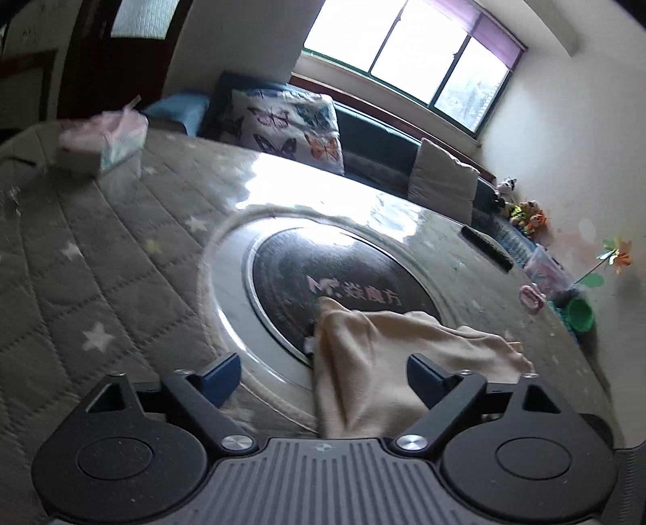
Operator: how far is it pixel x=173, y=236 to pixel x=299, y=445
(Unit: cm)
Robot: Approx. 25.7 centimetres.
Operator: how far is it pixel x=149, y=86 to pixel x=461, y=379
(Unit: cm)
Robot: Approx. 223.6 centimetres.
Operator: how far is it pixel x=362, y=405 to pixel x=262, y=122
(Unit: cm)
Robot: Approx. 146.0 centimetres.
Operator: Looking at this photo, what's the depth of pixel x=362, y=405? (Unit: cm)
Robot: Approx. 19.5 centimetres.
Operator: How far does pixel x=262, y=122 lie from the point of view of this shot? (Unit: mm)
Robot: Approx. 1310 millimetres.
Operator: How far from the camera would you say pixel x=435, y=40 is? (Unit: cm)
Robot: Approx. 198.1 centimetres.
